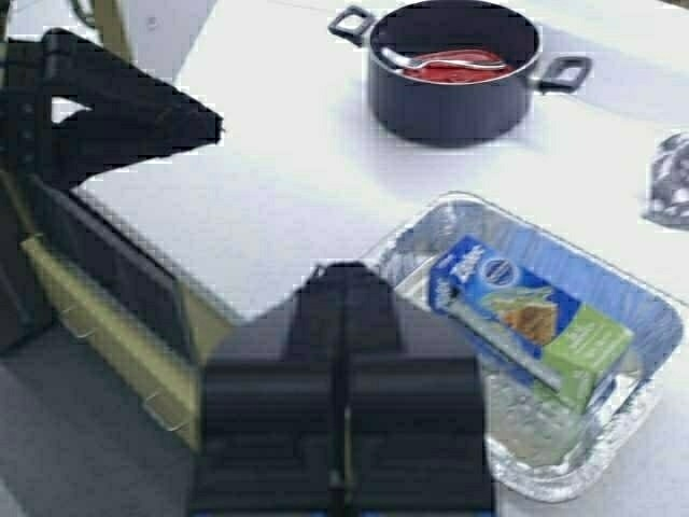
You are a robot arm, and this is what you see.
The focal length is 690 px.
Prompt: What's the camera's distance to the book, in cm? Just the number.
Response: No book in view.

Prompt: Give the 3D distance separating point x=237, y=209 and point x=305, y=31. Give it in cm. Just the number.
Response: 43

